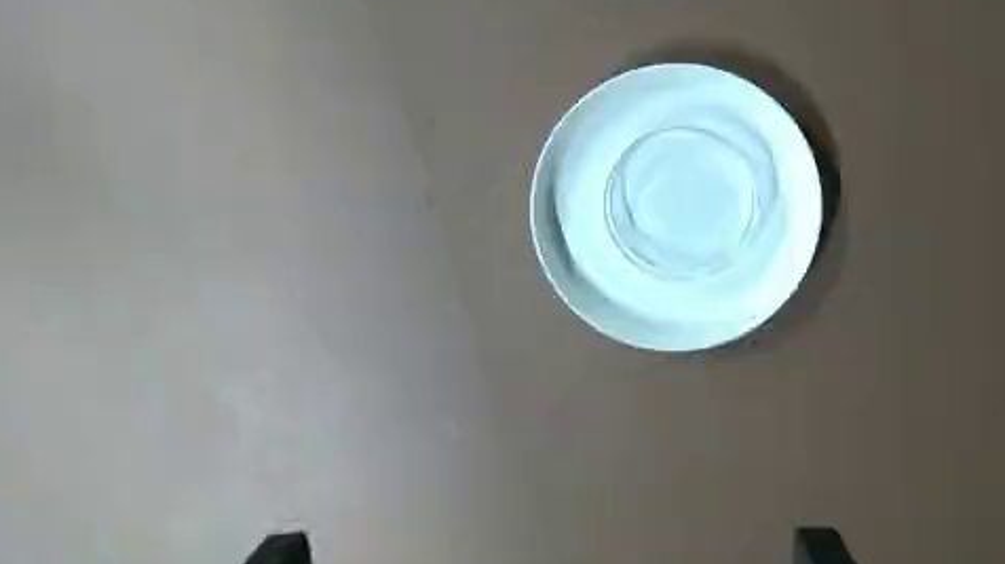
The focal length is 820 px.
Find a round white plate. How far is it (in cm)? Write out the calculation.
Pixel: (676, 203)
Opposite edges: (531, 207), (822, 207)
Size in the image = 822 - 531 = 291 px
Physical size ~ 18.7 cm
Depth = focal length * physical size / size in the image = 820 * 18.7 / 291 = 52.7 cm
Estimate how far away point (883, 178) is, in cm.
53.1
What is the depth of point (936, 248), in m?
0.539
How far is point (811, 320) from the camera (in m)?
0.553
